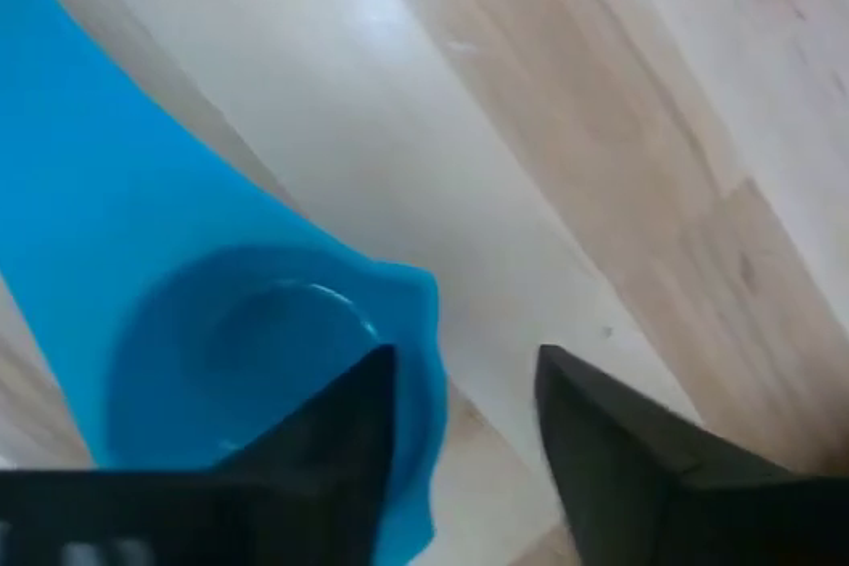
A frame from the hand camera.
Question: Before grasping the cup at pixel (243, 373), should you move the gripper right?
Answer: No

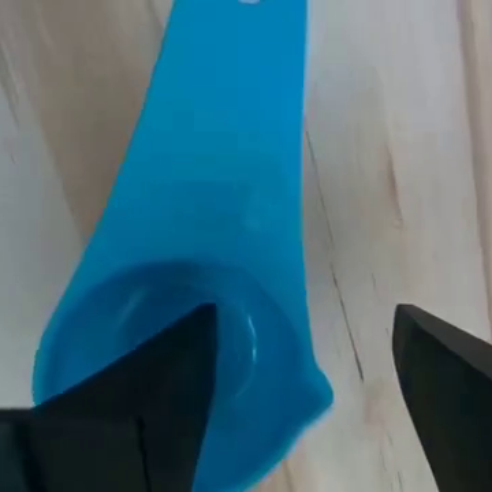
Question: Before grasping the light blue cup at pixel (192, 260), should you move the gripper right?
Answer: No

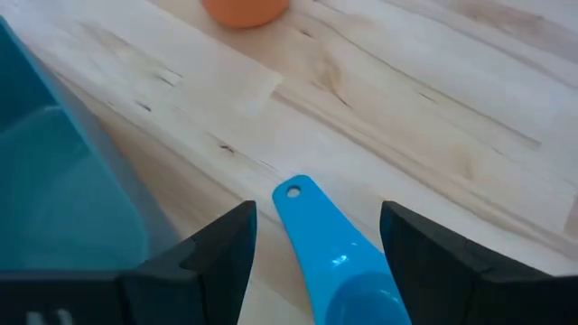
Question: Before grasping the light blue measuring cup at pixel (336, 257), should you move the gripper right?
Answer: Yes

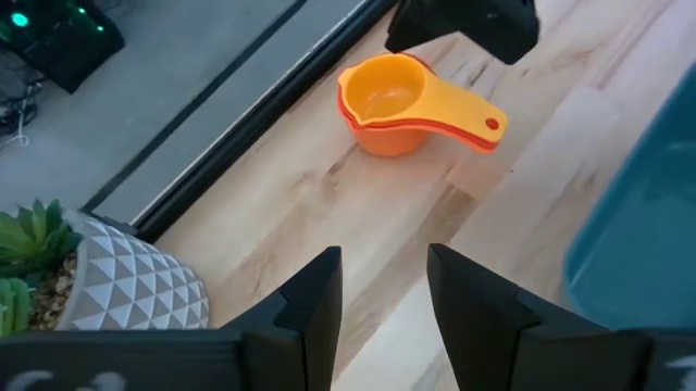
Question: Before grasping the yellow cup at pixel (392, 91), should you move the gripper right?
Answer: Yes

